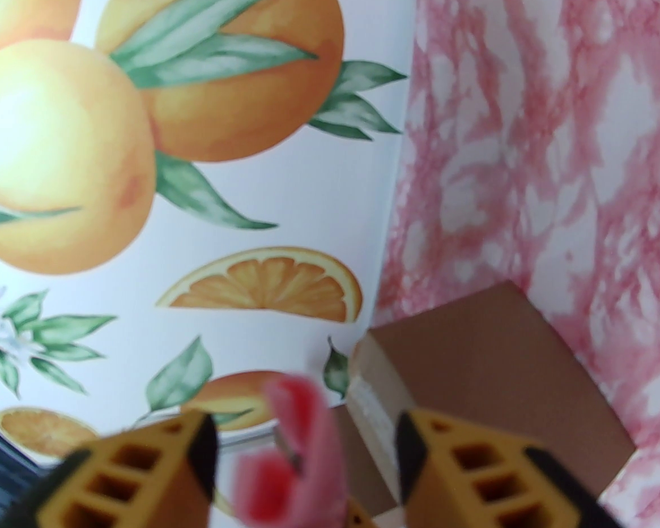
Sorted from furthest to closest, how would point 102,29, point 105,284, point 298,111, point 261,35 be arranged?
point 105,284 > point 298,111 > point 261,35 > point 102,29

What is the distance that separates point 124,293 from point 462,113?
19.25 inches

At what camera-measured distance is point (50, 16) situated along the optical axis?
218 millimetres

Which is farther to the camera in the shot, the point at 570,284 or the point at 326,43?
the point at 326,43

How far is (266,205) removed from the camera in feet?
1.574

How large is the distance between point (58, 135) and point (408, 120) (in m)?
0.414

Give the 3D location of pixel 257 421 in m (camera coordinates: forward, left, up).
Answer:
(0.869, 0.175, -0.396)

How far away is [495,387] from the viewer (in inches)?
9.91

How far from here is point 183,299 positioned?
0.527 m

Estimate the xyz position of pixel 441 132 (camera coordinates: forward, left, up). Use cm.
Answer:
(38.9, -12.5, 14.4)

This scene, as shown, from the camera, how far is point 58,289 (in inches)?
16.60

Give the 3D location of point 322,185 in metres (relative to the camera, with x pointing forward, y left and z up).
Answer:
(0.494, 0.009, 0.104)

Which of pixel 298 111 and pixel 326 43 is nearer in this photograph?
pixel 326 43

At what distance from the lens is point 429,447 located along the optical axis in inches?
2.76

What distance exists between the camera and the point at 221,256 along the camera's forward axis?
50.5 cm

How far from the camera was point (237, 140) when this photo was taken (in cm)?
40.5

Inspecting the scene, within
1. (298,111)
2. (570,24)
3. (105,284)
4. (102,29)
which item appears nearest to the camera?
(570,24)

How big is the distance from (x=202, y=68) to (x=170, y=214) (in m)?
0.184

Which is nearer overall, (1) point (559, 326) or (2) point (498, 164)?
(1) point (559, 326)

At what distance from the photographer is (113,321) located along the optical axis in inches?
19.64

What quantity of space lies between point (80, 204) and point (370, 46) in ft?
1.288

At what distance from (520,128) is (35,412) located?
950 mm

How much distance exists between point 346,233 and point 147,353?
39.1 cm
